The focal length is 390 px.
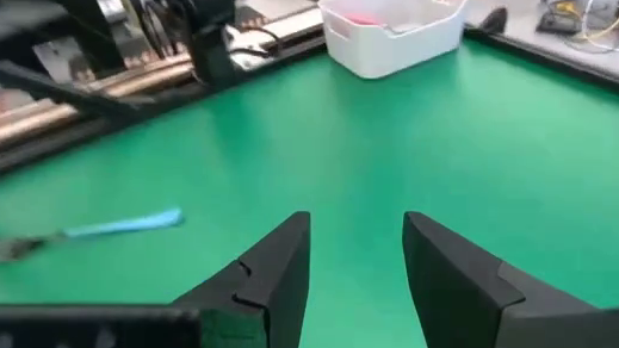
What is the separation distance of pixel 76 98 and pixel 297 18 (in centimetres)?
41.1

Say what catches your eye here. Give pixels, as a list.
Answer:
- white bin (394, 23)

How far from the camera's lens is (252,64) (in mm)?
596

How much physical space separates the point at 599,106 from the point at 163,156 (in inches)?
20.56

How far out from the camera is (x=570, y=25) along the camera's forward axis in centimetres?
236.7

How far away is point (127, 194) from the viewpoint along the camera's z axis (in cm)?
43.0

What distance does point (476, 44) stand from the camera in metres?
0.593

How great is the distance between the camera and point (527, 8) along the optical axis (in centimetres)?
269.0

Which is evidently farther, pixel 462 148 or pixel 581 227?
pixel 462 148

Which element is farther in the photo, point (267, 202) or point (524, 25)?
point (524, 25)

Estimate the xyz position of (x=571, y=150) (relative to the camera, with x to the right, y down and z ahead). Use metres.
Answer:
(0.272, -0.024, 0.388)

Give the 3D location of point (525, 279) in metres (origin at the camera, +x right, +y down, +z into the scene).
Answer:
(0.038, 0.018, 0.067)

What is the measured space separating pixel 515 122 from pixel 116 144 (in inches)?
19.51

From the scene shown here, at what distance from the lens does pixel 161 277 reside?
340 millimetres

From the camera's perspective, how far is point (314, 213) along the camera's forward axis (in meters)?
0.371

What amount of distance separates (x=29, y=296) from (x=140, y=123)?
266mm

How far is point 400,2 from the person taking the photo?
0.638 meters

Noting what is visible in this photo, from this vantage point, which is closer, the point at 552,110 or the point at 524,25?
the point at 552,110
